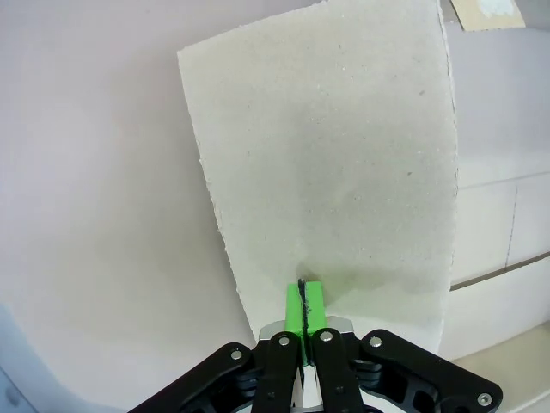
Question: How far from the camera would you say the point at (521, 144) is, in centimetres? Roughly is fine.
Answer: 19

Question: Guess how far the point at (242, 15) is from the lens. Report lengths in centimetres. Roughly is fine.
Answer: 17

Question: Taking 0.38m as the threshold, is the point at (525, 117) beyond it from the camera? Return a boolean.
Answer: False

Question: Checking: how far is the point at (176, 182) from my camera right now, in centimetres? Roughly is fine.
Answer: 22

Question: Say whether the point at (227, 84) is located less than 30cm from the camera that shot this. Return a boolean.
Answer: True

